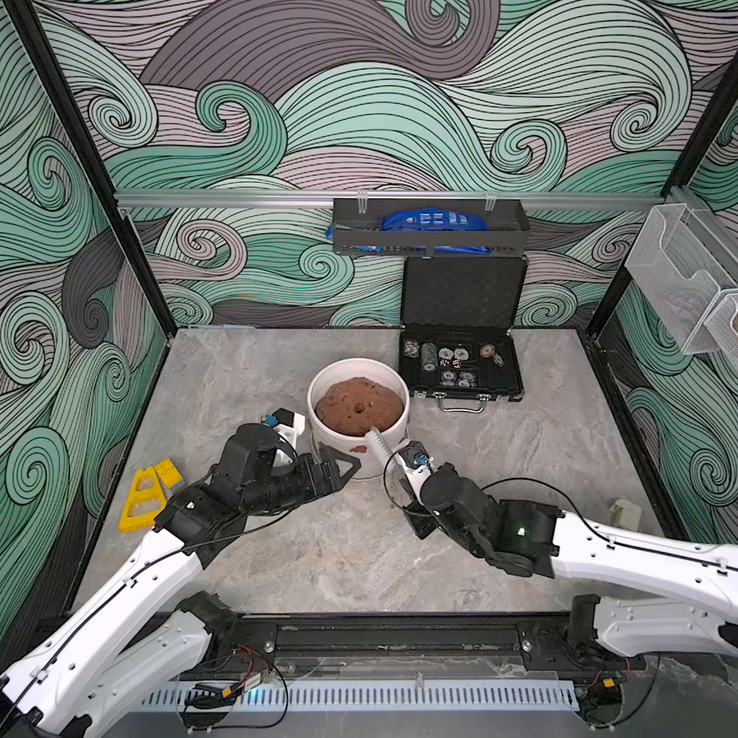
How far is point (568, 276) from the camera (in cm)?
114.9
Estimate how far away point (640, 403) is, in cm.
108.9
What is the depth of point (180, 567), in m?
0.48
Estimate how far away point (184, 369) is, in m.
1.14
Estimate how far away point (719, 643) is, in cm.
47.9
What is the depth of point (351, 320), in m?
1.26
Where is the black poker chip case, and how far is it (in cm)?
(457, 344), 118.5 cm
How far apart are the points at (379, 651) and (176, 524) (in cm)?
45.4
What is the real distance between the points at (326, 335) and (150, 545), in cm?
79.5
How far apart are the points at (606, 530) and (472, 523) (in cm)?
14.8
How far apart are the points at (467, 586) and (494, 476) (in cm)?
23.5
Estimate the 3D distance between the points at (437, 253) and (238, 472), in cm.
58.6
